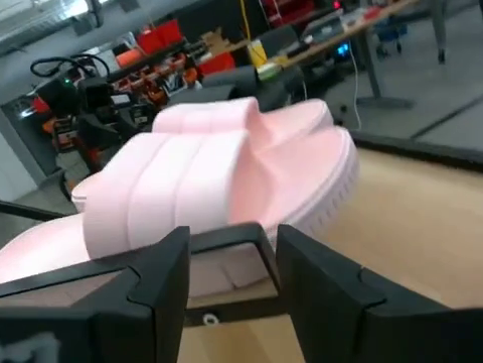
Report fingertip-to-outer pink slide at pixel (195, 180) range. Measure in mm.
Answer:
46
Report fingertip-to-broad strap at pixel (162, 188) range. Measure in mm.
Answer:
53
